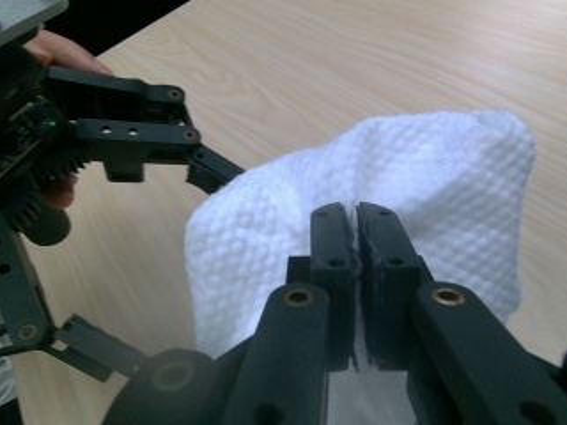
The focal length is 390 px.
Q: Can you tell how far the white wipe at column 438, row 177 is from the camera? Reply in plain English.
A: The white wipe at column 438, row 177 sits 9.0 cm from the camera.
Q: How far back from the lens is point column 241, row 41? Reply in plain English.
A: Along the camera's viewing axis, point column 241, row 41 is 41.9 cm out.
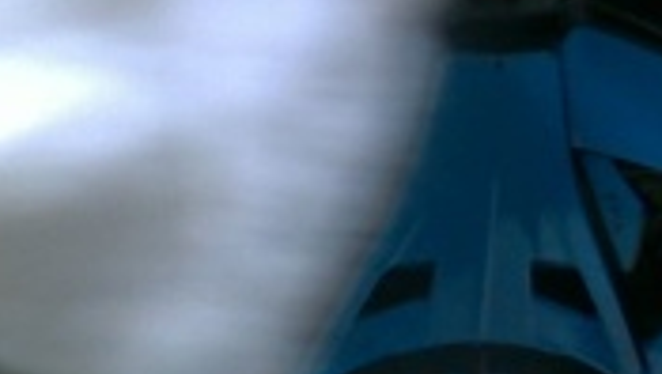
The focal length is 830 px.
Q: Can you tell how far the blue toy at column 592, row 224 is from the camera? Reply in plain English.
A: The blue toy at column 592, row 224 sits 6.3 cm from the camera.
Q: How far back from the lens is point column 527, row 353? Reply in plain English.
A: Along the camera's viewing axis, point column 527, row 353 is 6.6 cm out.
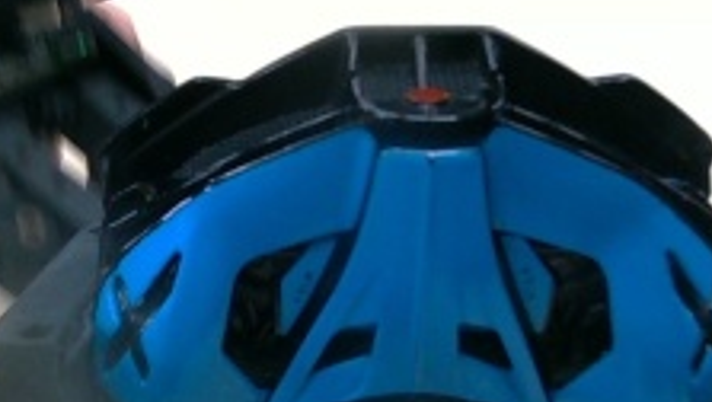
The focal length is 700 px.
Q: Can you tell how far the toy at column 413, row 291 is from the camera? Reply in plain English.
A: The toy at column 413, row 291 sits 6.1 cm from the camera.
Q: How far back from the lens is point column 52, row 157? Reply in plain English.
A: Along the camera's viewing axis, point column 52, row 157 is 15.0 cm out.
